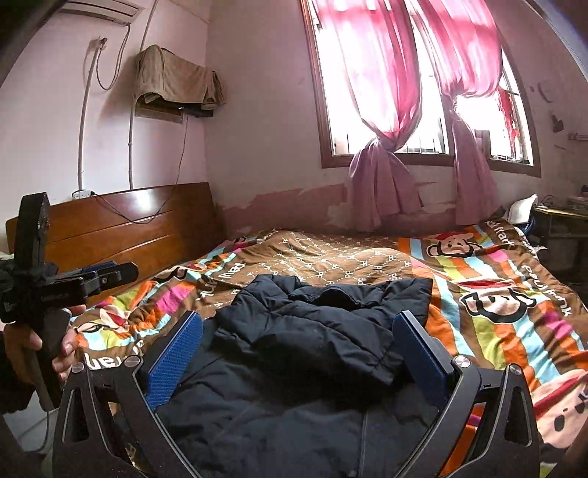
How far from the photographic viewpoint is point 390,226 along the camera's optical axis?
1326 millimetres

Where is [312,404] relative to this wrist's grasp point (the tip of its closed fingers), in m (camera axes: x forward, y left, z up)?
(0.167, -0.028, -0.210)

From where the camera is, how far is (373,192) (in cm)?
128.2

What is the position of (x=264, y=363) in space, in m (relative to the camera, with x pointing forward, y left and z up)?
(0.386, 0.056, -0.216)

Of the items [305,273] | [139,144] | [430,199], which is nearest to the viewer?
[305,273]

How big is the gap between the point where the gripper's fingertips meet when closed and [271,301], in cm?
44.6

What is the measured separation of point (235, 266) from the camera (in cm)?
107.8

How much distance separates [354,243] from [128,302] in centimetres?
115.7

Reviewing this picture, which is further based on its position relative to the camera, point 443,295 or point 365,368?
point 443,295

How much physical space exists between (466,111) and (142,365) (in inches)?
72.81

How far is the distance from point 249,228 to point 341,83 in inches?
50.02

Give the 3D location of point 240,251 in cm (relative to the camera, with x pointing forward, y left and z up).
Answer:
(123.6, 29.7, -1.8)

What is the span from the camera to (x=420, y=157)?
1213mm

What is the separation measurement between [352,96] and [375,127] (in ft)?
0.812

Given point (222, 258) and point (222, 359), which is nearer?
point (222, 359)

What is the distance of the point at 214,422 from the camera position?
0.254 m

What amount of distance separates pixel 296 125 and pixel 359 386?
153.1 cm

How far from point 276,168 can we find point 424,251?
110.5 cm

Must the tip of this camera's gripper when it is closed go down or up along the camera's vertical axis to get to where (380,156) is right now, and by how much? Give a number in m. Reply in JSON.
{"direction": "up", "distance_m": 0.600}

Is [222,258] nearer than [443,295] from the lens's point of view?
No

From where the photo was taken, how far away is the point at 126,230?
0.940 m

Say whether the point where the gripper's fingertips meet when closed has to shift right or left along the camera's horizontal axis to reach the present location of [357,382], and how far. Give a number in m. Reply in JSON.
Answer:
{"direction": "right", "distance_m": 0.100}

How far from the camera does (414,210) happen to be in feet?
4.140

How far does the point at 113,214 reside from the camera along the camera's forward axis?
2.807 ft

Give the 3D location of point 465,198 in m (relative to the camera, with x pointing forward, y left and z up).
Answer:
(1.117, -1.079, 0.317)

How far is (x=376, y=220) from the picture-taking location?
1.302 m

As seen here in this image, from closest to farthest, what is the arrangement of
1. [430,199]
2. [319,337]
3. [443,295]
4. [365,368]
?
1. [365,368]
2. [319,337]
3. [443,295]
4. [430,199]
